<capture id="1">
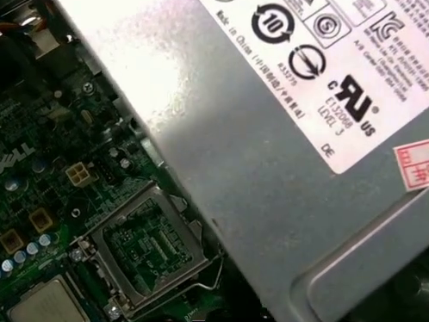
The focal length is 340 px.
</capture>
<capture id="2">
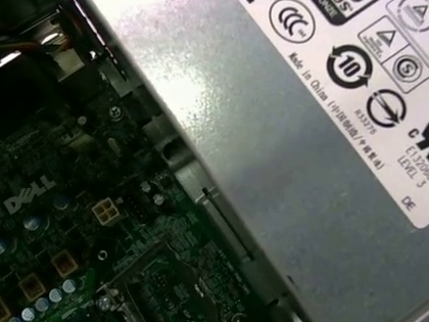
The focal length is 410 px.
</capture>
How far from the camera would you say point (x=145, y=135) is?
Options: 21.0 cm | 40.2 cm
21.0 cm
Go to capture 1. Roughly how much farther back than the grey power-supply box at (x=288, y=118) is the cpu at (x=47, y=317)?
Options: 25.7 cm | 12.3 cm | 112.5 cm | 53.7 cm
12.3 cm
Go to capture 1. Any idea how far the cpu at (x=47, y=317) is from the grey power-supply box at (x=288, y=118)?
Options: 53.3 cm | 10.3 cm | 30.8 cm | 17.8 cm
17.8 cm
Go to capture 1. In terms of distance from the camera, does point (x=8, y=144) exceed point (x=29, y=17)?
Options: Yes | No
Yes
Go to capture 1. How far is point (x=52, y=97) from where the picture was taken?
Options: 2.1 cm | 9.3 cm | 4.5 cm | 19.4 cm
19.4 cm
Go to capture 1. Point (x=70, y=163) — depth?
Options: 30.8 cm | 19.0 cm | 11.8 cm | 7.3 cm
19.0 cm
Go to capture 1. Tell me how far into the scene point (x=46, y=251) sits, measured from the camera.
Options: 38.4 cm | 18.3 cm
18.3 cm
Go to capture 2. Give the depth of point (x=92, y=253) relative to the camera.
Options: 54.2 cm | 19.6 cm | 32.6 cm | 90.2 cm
19.6 cm
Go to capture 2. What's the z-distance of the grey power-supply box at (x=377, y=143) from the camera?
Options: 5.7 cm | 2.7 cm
5.7 cm
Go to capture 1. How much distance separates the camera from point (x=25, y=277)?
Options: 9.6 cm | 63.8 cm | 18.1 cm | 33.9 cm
18.1 cm
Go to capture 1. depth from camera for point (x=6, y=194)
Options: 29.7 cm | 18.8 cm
18.8 cm
